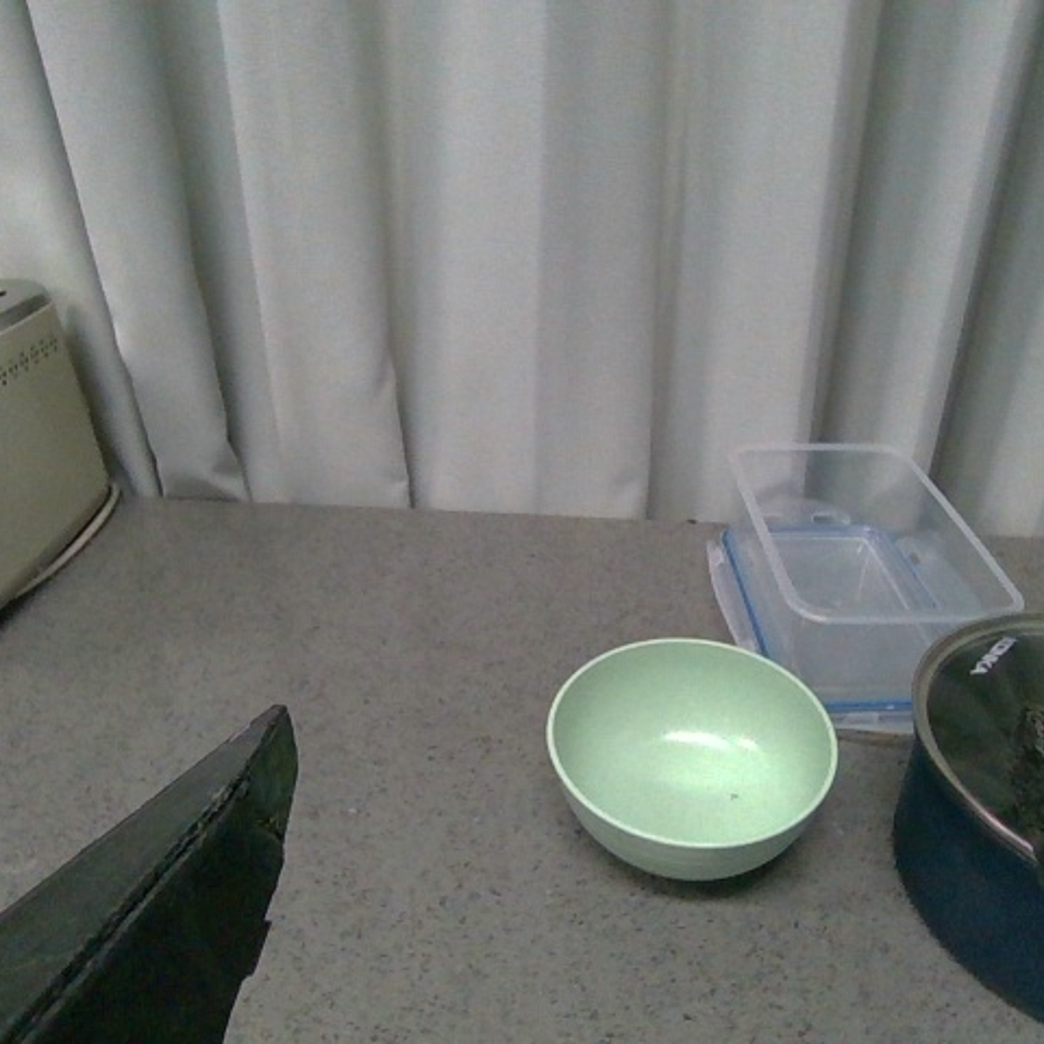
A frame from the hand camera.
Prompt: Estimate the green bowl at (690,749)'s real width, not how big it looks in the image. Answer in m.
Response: 0.130m

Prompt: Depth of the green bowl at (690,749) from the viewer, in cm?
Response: 45.1cm

